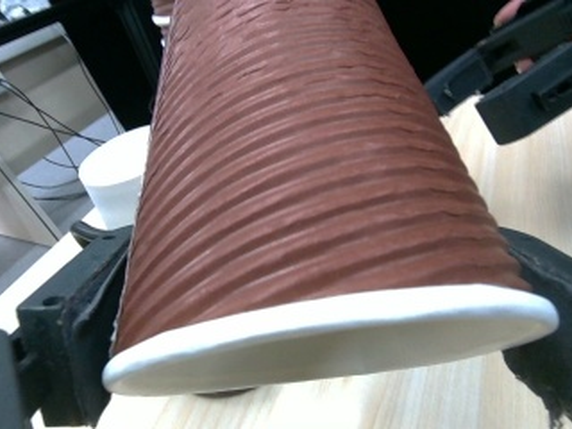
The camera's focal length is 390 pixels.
How far off is point 50,38 from point 547,349 in centimeters? Round it.
Answer: 178 centimetres.
How far off is point 122,109 from point 320,31 in centimeters? Round it.
Answer: 143 centimetres.
How far off is point 111,70 from point 233,401 in centimeters? Round it.
Answer: 130 centimetres.
farther from camera: point 50,38 or point 233,401?
Answer: Point 50,38.
Which one is more distant from the lens: point 547,349 or point 122,109?
Answer: Point 122,109.
